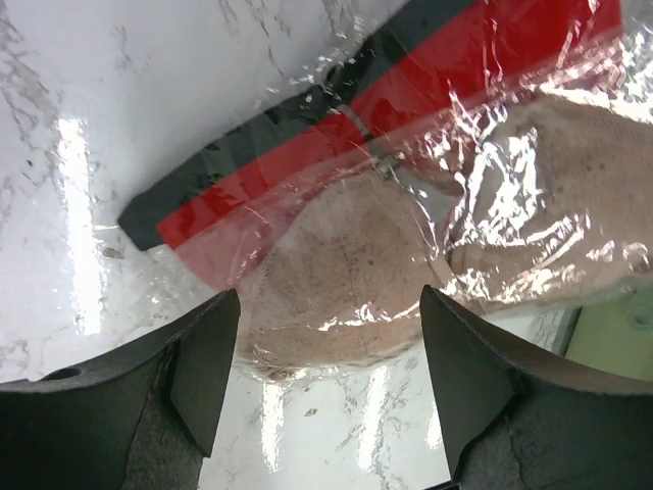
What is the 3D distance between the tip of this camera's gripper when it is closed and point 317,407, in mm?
199

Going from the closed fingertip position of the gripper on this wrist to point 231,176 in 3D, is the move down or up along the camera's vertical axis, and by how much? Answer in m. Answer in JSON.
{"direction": "up", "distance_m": 0.056}

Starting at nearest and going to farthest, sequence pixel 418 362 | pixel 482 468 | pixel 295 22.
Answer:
pixel 482 468
pixel 295 22
pixel 418 362

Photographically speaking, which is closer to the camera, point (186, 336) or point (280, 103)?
point (186, 336)

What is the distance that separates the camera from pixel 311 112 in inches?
8.79

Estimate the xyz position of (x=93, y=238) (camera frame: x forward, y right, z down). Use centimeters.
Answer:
(20.9, -12.6, -0.4)

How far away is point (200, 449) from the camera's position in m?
0.11

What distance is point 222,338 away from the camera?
0.13 meters

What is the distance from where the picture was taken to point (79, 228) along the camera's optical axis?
0.670 feet

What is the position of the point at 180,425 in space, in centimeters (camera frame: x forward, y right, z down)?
(9.3, -3.6, 4.2)

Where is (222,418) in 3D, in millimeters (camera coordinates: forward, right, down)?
(282, -78, 122)

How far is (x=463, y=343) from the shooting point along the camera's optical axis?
10.1 centimetres

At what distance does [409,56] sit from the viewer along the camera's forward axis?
21.5 cm

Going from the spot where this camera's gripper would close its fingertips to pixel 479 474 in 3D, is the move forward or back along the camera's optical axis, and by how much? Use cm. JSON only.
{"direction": "back", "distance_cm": 5.8}

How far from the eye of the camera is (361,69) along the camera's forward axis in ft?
0.73

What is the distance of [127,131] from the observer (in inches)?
7.80

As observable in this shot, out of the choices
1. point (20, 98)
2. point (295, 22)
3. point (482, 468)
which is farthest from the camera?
point (295, 22)

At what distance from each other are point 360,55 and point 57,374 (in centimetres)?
21.1

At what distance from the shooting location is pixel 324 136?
222mm

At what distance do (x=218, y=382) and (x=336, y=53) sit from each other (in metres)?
0.19

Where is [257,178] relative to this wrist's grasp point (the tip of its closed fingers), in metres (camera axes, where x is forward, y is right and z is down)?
(0.066, -0.038, -0.055)

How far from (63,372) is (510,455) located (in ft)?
0.29

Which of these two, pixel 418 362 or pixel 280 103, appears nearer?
pixel 280 103

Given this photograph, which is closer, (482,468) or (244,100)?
(482,468)

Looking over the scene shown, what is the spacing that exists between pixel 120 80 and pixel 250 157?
70mm

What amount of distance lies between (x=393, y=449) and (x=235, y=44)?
14.01 inches

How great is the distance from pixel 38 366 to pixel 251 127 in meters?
0.18
